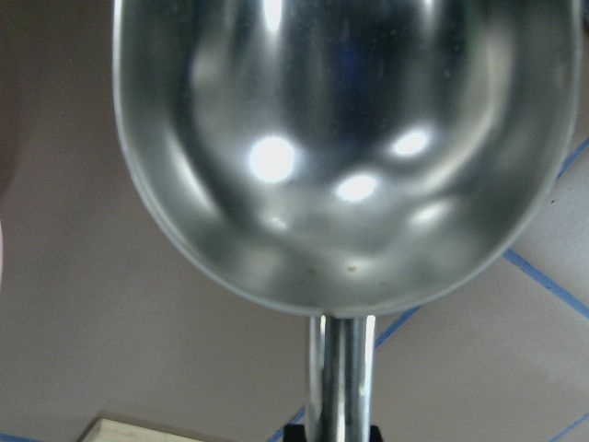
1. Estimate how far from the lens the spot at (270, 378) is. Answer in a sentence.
The spot at (270, 378) sits 0.410 m from the camera.
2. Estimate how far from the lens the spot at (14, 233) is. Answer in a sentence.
The spot at (14, 233) sits 0.280 m from the camera.
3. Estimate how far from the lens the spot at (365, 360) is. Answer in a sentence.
The spot at (365, 360) sits 0.113 m from the camera.
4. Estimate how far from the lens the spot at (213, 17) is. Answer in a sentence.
The spot at (213, 17) sits 0.121 m from the camera.
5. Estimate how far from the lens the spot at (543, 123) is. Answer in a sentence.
The spot at (543, 123) sits 0.122 m from the camera.
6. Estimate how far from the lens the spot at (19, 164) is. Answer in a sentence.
The spot at (19, 164) sits 0.256 m from the camera.
